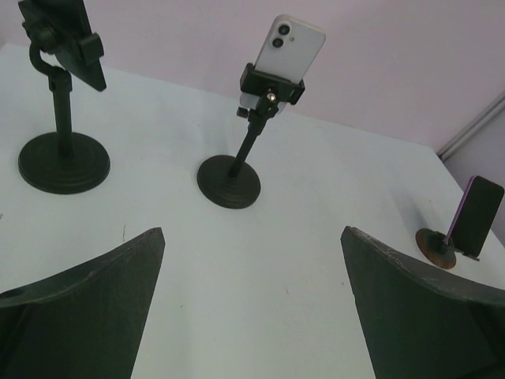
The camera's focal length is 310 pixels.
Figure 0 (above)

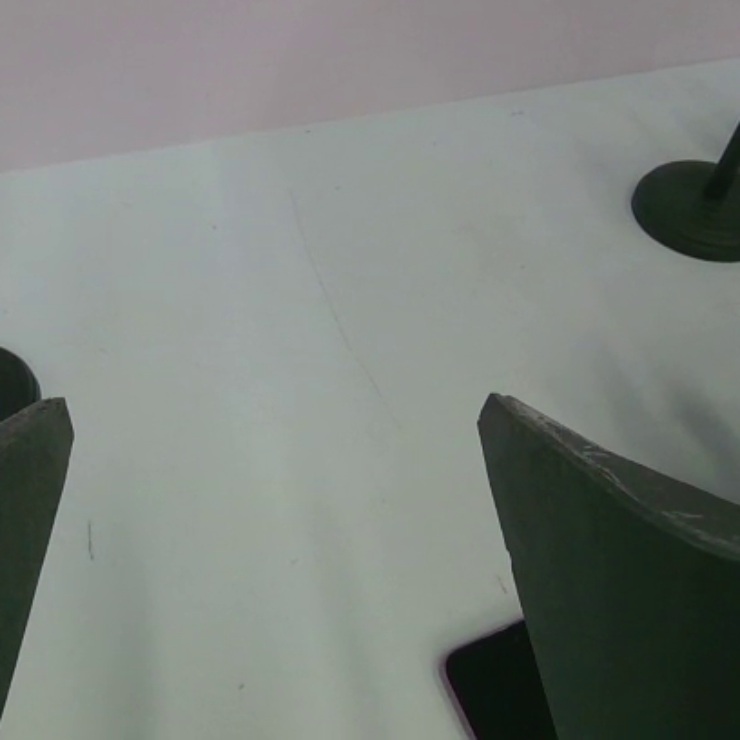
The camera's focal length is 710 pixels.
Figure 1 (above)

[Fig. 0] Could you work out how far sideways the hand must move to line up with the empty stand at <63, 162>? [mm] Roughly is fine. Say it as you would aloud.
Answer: left two hundred sixty-one millimetres
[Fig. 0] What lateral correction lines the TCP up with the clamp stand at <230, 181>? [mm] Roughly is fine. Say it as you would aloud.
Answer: left thirty-nine millimetres
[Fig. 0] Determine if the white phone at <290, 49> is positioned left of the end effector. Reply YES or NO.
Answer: NO
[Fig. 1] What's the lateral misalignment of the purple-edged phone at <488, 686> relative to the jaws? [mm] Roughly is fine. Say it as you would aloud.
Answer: right one hundred four millimetres
